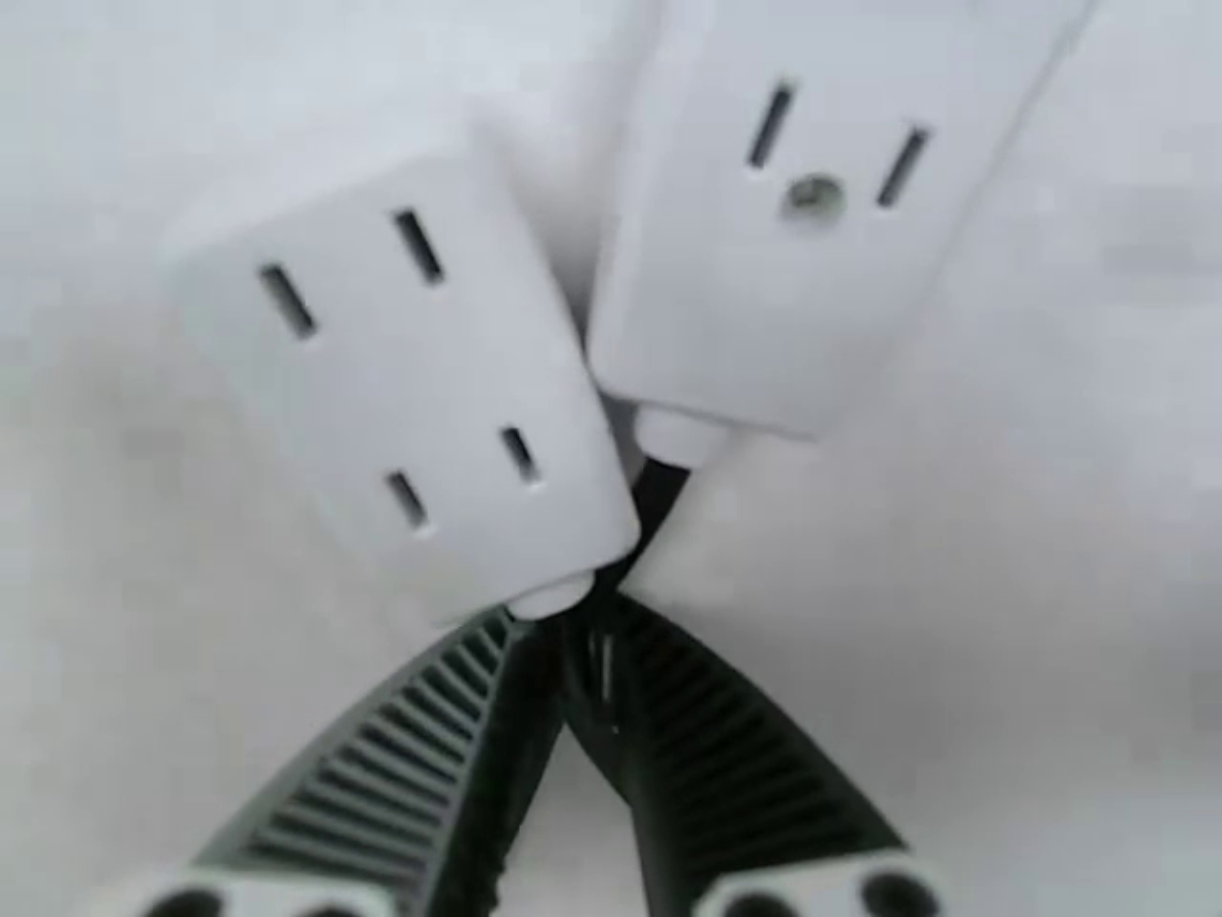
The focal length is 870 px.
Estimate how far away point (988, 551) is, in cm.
11.3
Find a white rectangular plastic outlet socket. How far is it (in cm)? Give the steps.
Location: (367, 287)
Edges: (284, 459), (562, 302)
Apparent size = sqrt((562 - 284)^2 + (459 - 302)^2) = 319 px
Actual size ≈ 2.8 cm
Distance from the camera = focal length * actual size / apparent size = 870 * 2.8 / 319 = 7.6 cm
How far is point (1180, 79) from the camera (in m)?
0.080
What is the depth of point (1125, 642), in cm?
13.0
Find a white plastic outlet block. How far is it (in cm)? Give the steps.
Location: (816, 142)
Edges: (628, 142), (960, 225)
Apparent size = sqrt((960 - 628)^2 + (225 - 142)^2) = 342 px
Actual size ≈ 2.8 cm
Distance from the camera = focal length * actual size / apparent size = 870 * 2.8 / 342 = 7.1 cm
